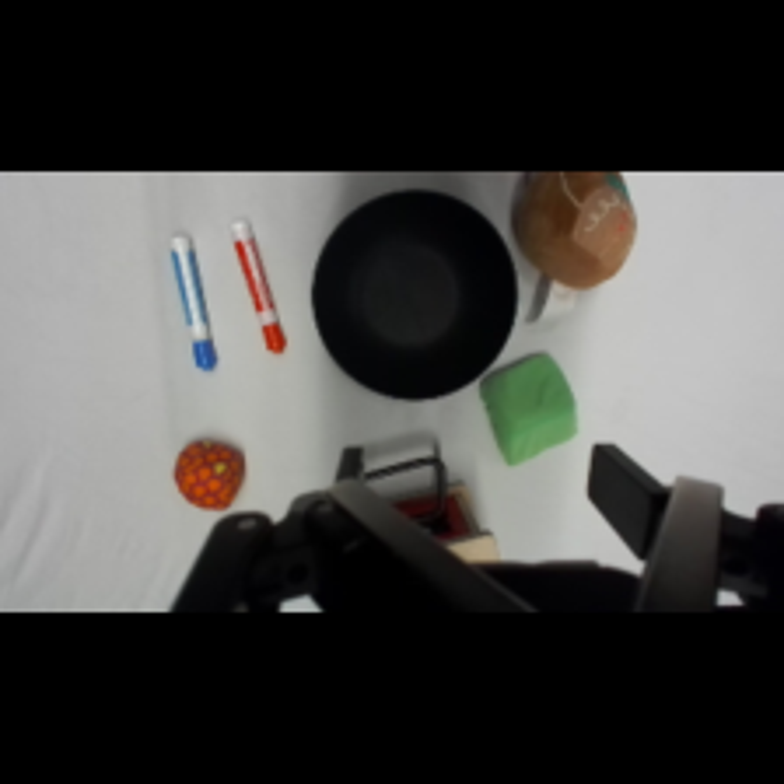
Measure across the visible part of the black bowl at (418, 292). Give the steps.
Real span: about 17.8 cm
Opposite edges: (313, 294), (516, 294)
Apparent span = 516 - 313 = 203 px
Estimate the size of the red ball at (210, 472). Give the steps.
Real span: about 6.7 cm
Opposite edges: (210, 439), (210, 509)
Apparent span = 509 - 439 = 70 px
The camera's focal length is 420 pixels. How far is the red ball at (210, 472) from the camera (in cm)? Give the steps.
Depth = focal length * real span / apparent span = 420 * 6.7 / 70 = 40.2 cm
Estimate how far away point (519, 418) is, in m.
0.42
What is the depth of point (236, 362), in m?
0.43
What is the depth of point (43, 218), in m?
0.38
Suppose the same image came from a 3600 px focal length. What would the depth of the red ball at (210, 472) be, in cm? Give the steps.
Depth = focal length * real span / apparent span = 3600 * 6.7 / 70 = 344.6 cm
